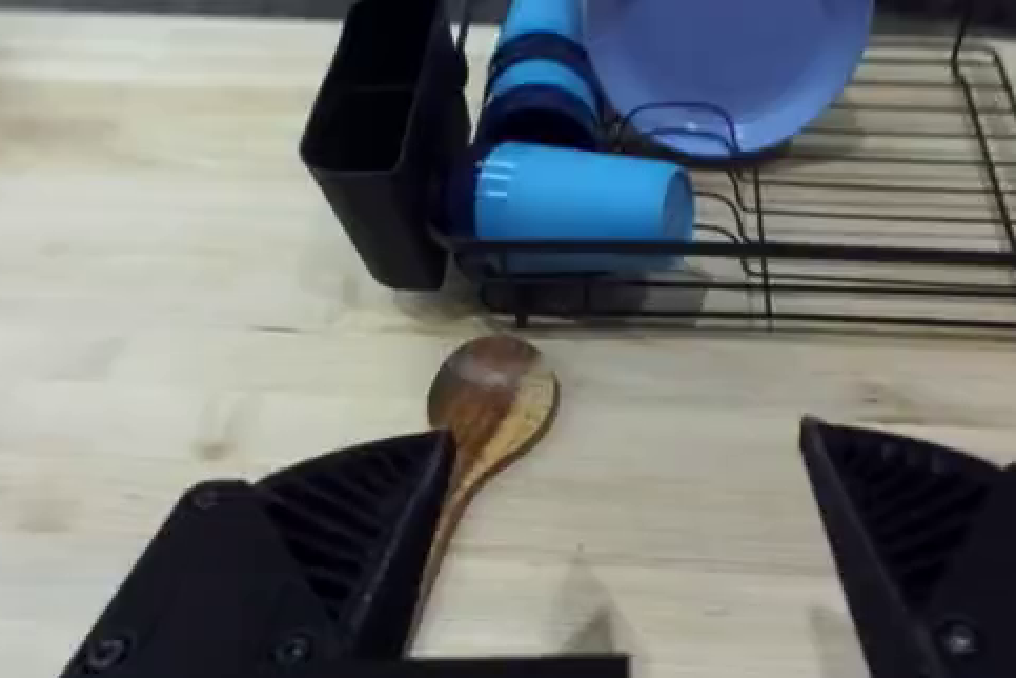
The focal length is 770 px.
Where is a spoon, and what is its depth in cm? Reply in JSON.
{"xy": [493, 388], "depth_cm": 43.2}
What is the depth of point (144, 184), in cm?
54.4
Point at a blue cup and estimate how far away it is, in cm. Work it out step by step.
Position in the image: (539, 108)
Endpoints: (489, 70), (592, 75)
Size in the image = sqrt((592 - 489)**2 + (75 - 70)**2) = 103 px
Actual size ~ 6.3 cm
Distance from the camera = focal length * actual size / size in the image = 770 * 6.3 / 103 = 47.1 cm
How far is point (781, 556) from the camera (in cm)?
39.5
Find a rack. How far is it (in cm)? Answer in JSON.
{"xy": [928, 220], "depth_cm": 51.4}
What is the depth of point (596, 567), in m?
0.394
